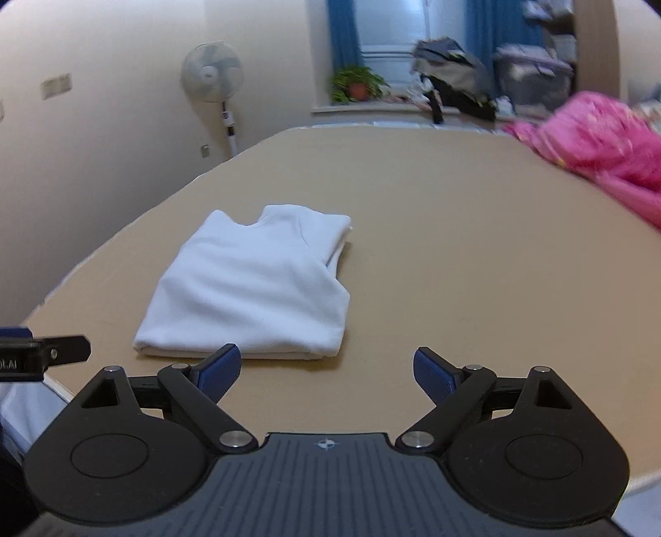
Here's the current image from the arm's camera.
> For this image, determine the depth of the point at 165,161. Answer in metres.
1.752m
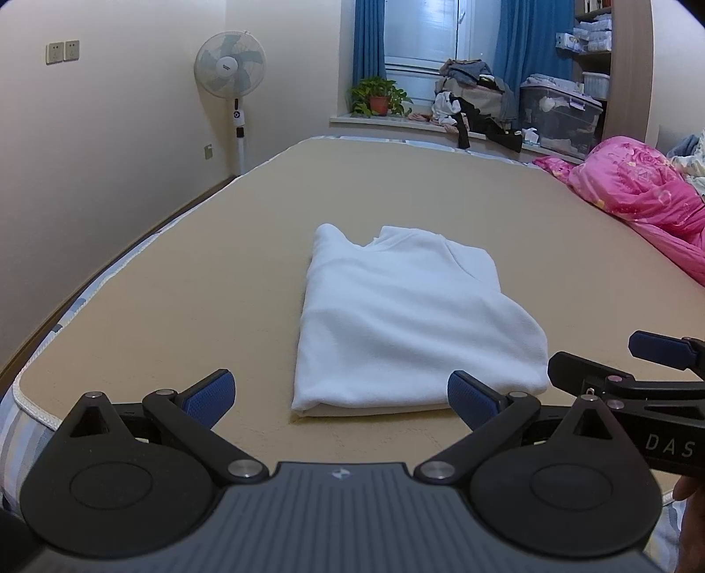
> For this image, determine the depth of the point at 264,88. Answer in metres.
1.867m
